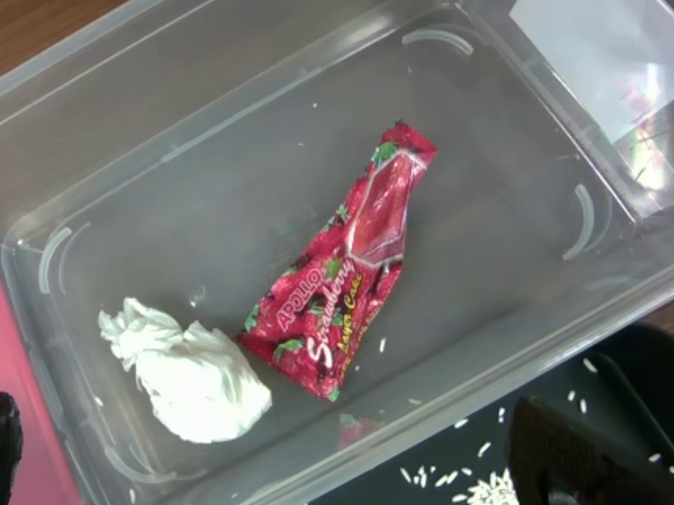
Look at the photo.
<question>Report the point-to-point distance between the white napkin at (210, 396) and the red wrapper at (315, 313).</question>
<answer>2.5 inches.</answer>
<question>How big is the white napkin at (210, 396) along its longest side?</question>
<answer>3.0 inches.</answer>
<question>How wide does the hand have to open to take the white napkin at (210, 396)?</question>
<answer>1.6 inches.</answer>
